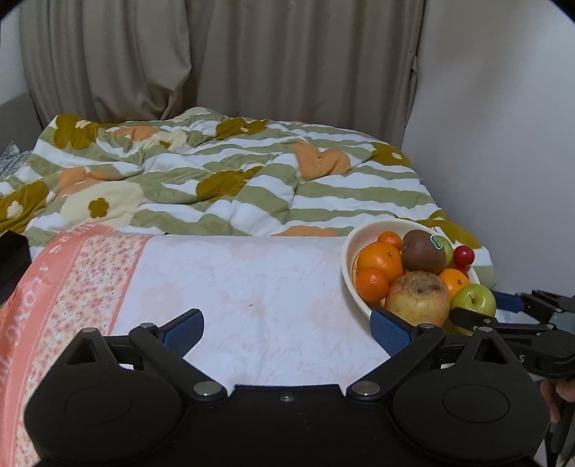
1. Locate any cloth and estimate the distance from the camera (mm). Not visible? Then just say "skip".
(252, 287), 303mm
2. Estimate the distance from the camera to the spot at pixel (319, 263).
338mm.
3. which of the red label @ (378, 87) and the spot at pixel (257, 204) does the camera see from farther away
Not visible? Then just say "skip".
skip
